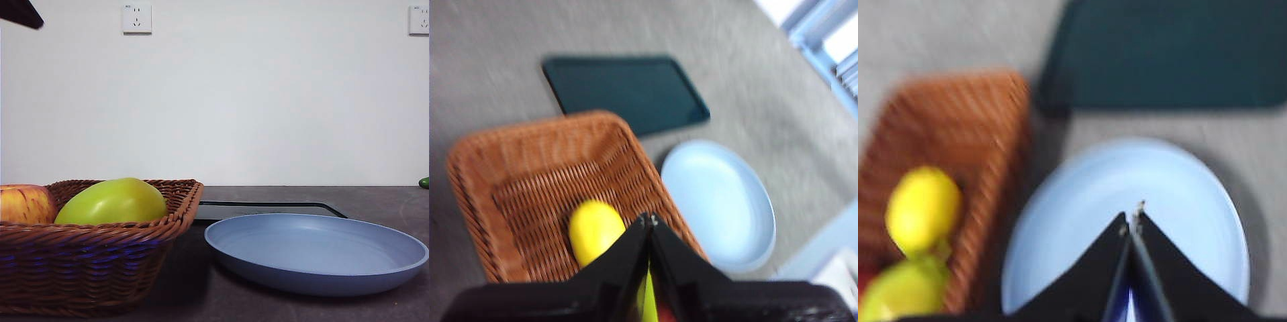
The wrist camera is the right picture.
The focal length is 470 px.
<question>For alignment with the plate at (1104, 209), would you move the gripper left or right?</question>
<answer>left</answer>
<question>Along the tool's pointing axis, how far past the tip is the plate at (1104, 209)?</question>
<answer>about 9.7 in</answer>
